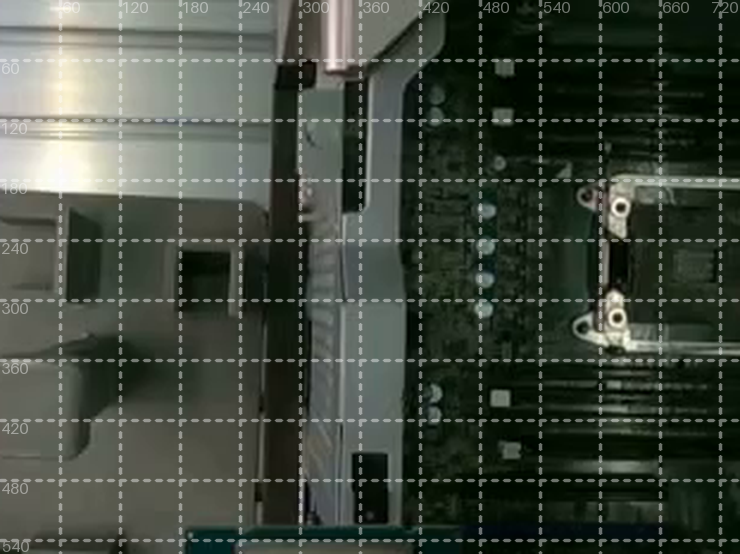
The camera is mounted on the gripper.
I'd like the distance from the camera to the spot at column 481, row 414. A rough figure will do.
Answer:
405 millimeters
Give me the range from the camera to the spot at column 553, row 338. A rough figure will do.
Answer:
412 millimeters
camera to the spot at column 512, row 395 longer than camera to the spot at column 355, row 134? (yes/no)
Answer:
yes
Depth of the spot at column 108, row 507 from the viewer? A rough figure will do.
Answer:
397 millimeters
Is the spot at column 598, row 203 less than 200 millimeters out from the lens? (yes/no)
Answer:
no
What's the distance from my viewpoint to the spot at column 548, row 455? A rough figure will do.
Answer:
410 millimeters
